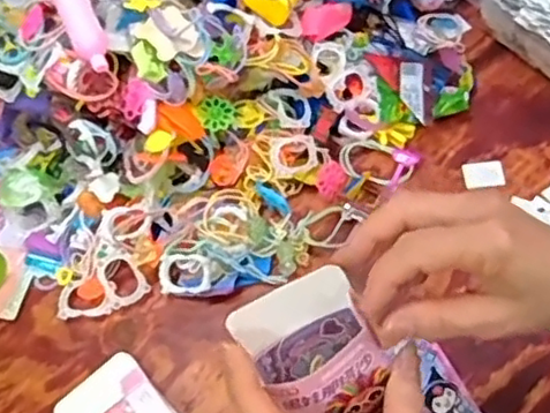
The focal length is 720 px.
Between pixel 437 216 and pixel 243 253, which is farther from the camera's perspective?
pixel 243 253

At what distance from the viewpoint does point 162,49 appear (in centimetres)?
58.0

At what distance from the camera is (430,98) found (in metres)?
0.619

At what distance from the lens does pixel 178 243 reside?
0.592 meters

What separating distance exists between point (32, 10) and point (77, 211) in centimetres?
16.8

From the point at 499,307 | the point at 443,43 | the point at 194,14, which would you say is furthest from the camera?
the point at 443,43

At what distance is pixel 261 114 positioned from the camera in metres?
0.617

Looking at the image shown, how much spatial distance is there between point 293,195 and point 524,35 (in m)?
0.243

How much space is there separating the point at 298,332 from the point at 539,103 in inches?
14.28

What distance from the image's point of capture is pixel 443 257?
0.341m

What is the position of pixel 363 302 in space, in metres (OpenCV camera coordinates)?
(0.045, 0.048, 0.367)

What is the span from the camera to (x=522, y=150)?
0.607 meters

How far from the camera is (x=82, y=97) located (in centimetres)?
58.8

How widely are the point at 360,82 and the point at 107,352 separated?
1.005 ft

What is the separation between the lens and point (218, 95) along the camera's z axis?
617 millimetres

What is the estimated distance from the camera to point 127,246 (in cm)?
59.8

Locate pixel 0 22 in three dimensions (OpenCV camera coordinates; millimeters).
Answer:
(-223, -151, 604)

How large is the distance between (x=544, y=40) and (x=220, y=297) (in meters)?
0.341

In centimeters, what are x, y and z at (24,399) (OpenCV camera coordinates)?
(-18.8, 14.5, 57.8)

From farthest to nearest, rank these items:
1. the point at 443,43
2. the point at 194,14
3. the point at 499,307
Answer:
the point at 443,43 > the point at 194,14 > the point at 499,307

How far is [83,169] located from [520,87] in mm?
393

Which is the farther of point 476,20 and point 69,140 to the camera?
point 476,20
